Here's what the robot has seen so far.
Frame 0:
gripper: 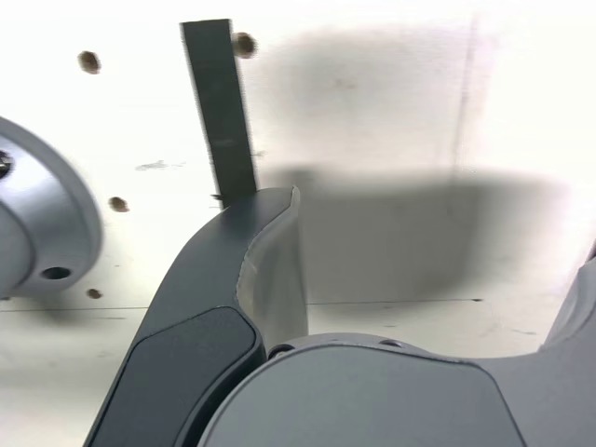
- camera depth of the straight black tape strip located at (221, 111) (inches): 6
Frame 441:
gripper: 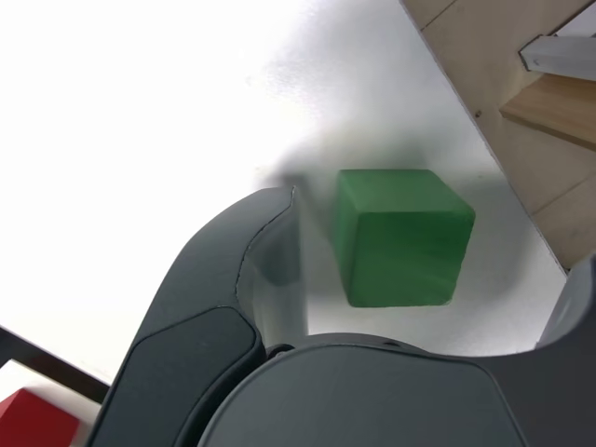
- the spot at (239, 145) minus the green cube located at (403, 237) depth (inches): 1
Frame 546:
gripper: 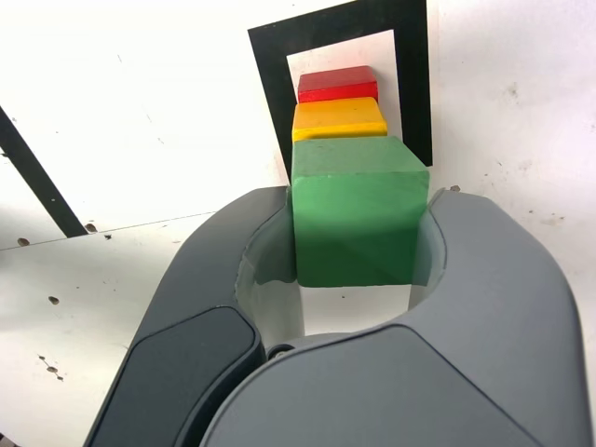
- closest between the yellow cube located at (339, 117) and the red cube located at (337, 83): yellow cube
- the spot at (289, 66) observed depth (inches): 8
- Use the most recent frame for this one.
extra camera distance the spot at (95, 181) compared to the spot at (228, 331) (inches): 8
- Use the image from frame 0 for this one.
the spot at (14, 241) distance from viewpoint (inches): 6
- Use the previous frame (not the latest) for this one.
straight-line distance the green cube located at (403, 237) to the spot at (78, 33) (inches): 5
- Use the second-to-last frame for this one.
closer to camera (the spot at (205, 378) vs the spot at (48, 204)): spot at (205, 378)
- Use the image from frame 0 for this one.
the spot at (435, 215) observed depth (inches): 7
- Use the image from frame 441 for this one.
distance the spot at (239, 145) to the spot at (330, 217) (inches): 2
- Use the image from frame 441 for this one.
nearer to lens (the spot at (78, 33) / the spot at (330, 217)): spot at (78, 33)
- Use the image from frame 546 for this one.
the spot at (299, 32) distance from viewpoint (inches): 8
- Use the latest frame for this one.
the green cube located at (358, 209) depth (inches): 4
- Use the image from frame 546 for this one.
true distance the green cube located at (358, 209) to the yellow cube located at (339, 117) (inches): 3
